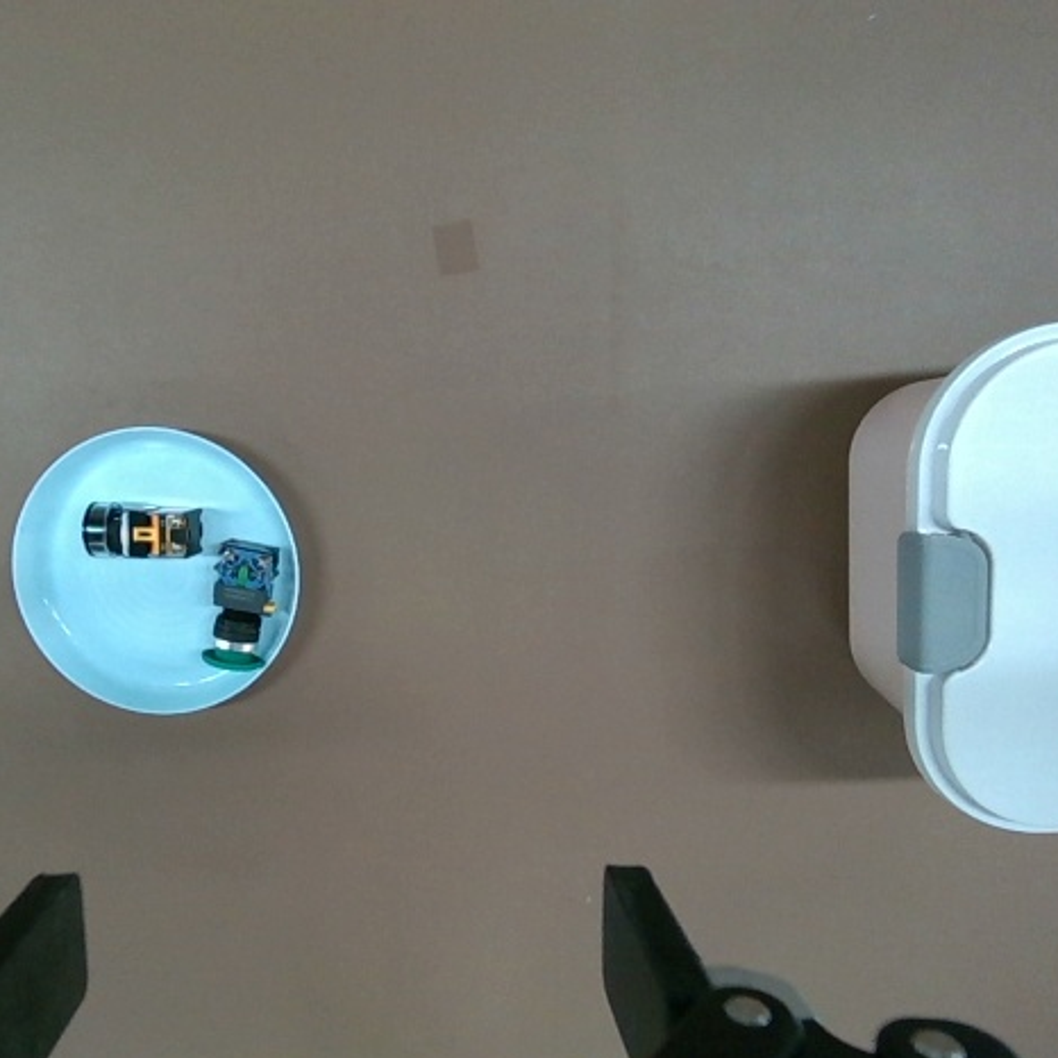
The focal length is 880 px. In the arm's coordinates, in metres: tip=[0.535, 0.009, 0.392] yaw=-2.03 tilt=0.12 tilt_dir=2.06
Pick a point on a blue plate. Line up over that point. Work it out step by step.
Blue plate: pixel (121, 625)
Going straight down, the gripper lands at: (431, 538)
Gap right in the picture ≈ -0.204 m
Gap up in the picture ≈ -0.056 m
Picture right, in the arm's axes = (cos(yaw), sin(yaw)) = (cos(-2.03), sin(-2.03)) = (-0.443, -0.896)
Picture up, in the arm's axes = (-sin(yaw), cos(yaw)) = (0.896, -0.443)
Move = gap right × picture right + gap up × picture up = -0.204 × (-0.443, -0.896) + (-0.056) × (0.896, -0.443) = (0.040, 0.208) m
New position = tip + move = (0.535, 0.009) + (0.040, 0.208) = (0.575, 0.217) m
Distance to move = √(0.040² + 0.208²) = 0.212 m
Lined up already (within 0.02 m)? 0.212 ≥ 0.02, so no
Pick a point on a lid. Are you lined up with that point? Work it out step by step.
Lid: pixel (1011, 600)
Going straight down, the gripper lands at: (431, 538)
Gap right in the picture ≈ 0.266 m
Gap up in the picture ≈ -0.005 m
Picture right, in the arm's axes = (cos(yaw), sin(yaw)) = (cos(-2.03), sin(-2.03)) = (-0.443, -0.896)
Picture up, in the arm's axes = (-sin(yaw), cos(yaw)) = (0.896, -0.443)
Move = gap right × picture right + gap up × picture up = 0.266 × (-0.443, -0.896) + (-0.005) × (0.896, -0.443) = (-0.122, -0.236) m
New position = tip + move = (0.535, 0.009) + (-0.122, -0.236) = (0.413, -0.227) m
Distance to move = √((-0.122)² + (-0.236)²) = 0.266 m
Lined up (within 0.02 m)? 0.266 ≥ 0.02, so no
